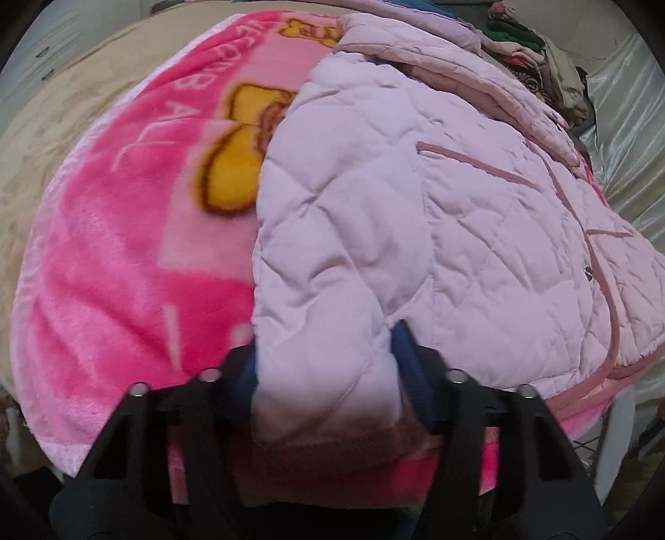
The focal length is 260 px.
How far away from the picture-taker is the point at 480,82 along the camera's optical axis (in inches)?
8.51

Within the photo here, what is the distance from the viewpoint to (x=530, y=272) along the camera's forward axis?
12.7cm

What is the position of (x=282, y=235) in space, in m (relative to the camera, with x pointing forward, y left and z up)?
(0.110, 0.022, 0.013)

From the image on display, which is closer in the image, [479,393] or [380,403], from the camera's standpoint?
[479,393]

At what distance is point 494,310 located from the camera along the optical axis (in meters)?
0.113

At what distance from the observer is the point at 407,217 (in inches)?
4.91

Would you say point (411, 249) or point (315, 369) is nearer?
point (315, 369)

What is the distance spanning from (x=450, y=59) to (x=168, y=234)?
346 mm

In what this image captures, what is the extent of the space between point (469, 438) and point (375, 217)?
0.323ft

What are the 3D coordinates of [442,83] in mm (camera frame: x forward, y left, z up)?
(238, -138, 226)

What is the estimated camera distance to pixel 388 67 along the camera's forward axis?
223mm

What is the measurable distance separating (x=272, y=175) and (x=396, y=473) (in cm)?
16.3

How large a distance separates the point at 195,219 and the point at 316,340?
0.092m

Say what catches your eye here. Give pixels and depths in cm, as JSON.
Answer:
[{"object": "pale pink quilted jacket", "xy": [415, 229], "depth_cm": 12.4}, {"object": "pink bear-print blanket", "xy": [124, 269], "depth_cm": 10.4}]

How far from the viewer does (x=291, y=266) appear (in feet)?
0.342

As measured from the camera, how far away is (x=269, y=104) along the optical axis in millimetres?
185

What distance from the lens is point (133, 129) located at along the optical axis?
14.8 centimetres
